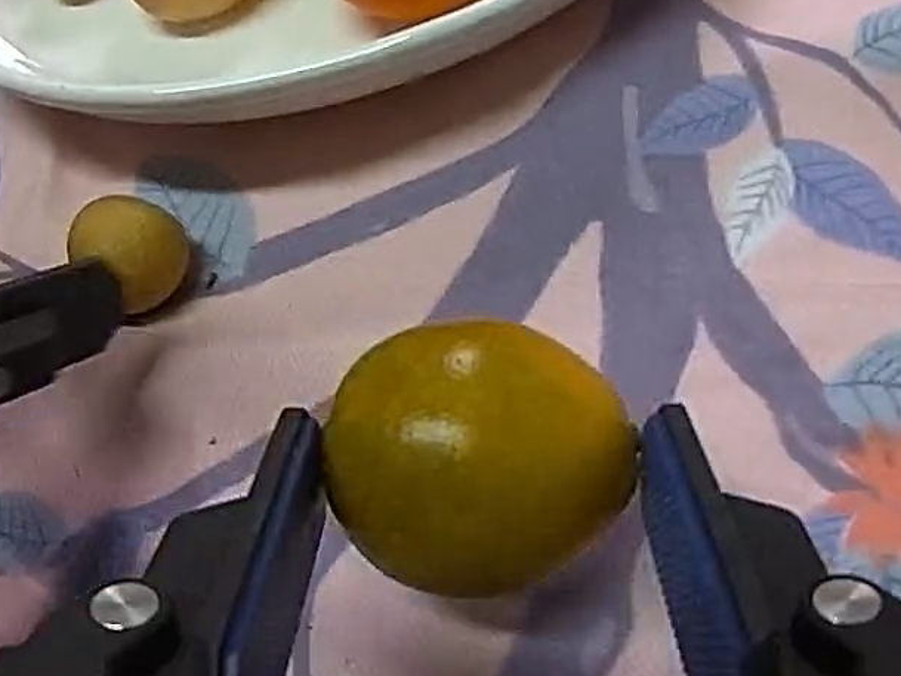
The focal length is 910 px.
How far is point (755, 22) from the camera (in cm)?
20.5
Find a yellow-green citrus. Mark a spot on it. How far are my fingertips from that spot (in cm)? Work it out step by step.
Where the fingertips would meet: at (497, 453), depth ≈ 12.9 cm
Yellow-green citrus: at (481, 457), depth ≈ 10.8 cm
Ahead = object depth − fingertip depth = 10.8 − 12.9 = -2.1 cm
Right of the fingertips ≈ -0.2 cm
Down from the fingertips ≈ -0.5 cm
Distance = √(ahead² + right² + down²) = √((-2.1)² + (-0.2)² + (-0.5)²) = 2.2 cm
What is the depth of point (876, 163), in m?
0.18
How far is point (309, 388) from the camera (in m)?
0.17
